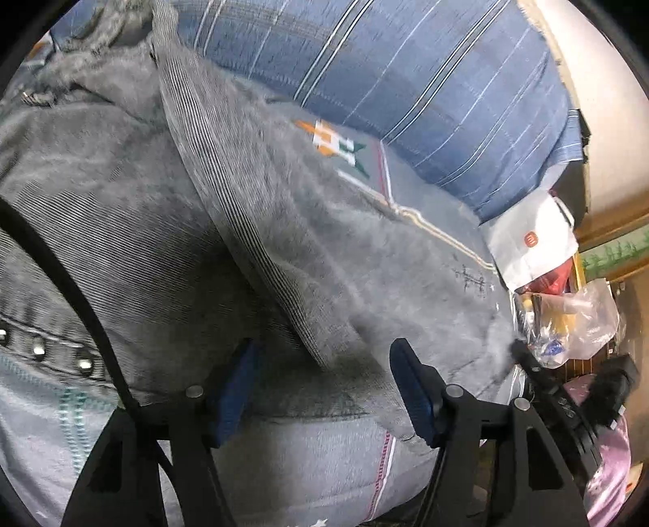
Input: which one closer to camera, pixel (176, 363) or pixel (217, 398)? Answer in JSON.
Output: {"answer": "pixel (217, 398)"}
Input: What's the distance from my viewpoint to the pants at pixel (170, 227)? Give it in millimeters. Answer in JSON.
Output: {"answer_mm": 111}
Input: What's the depth to pixel (445, 192)? Give it in millimeters. Answer in JSON.
Output: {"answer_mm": 410}
Input: Who is nearer to the camera, pixel (528, 214) or pixel (291, 348)? Answer in JSON.
Output: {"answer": "pixel (291, 348)"}
